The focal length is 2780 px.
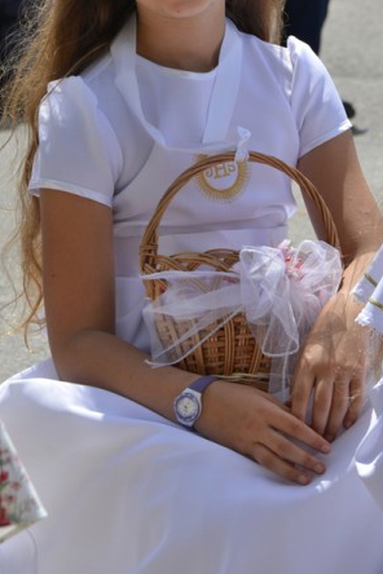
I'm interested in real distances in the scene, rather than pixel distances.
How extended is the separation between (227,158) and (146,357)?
38 cm

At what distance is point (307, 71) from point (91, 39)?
441 millimetres

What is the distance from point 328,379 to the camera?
4781 mm

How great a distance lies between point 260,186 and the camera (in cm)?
534

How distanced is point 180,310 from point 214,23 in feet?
2.91

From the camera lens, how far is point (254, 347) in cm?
488

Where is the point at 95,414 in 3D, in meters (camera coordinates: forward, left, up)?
(4.78, 0.17, -0.22)

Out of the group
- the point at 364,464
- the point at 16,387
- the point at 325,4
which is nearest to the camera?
the point at 364,464

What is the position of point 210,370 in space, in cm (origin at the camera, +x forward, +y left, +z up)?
(491, -3, -15)

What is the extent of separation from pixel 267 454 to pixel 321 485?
14 centimetres

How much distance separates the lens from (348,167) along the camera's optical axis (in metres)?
5.54

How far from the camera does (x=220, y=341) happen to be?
486 centimetres

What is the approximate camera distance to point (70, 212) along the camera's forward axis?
5081 mm

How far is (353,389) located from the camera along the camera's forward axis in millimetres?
4833

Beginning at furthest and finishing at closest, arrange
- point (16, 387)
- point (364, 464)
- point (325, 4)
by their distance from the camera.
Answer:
point (325, 4), point (16, 387), point (364, 464)

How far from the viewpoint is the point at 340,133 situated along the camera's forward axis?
555cm

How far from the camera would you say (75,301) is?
16.5 feet

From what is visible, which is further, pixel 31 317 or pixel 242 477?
pixel 31 317

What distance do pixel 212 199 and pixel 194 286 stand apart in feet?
1.46

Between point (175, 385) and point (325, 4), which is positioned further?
point (325, 4)

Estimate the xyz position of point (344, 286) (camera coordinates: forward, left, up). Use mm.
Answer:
(5074, -280, 1)

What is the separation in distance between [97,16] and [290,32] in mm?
4975
